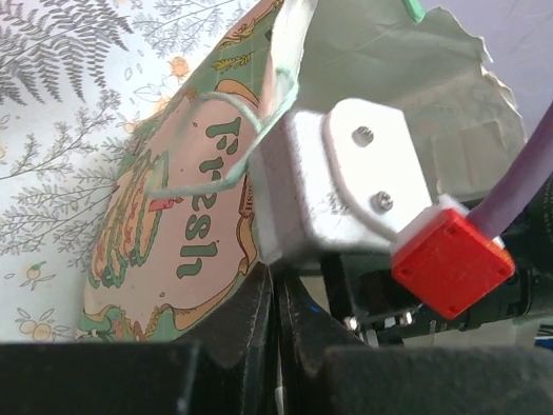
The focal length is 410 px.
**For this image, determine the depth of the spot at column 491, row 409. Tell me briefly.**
3.0 cm, roughly.

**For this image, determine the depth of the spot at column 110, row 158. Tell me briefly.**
34.0 cm, roughly.

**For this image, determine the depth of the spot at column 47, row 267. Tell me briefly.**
29.5 cm, roughly.

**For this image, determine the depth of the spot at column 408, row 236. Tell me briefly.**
10.3 cm, roughly.

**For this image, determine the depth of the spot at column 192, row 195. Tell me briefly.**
17.5 cm, roughly.

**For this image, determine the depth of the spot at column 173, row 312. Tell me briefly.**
17.4 cm, roughly.

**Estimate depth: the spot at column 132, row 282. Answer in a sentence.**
Its depth is about 20.8 cm.

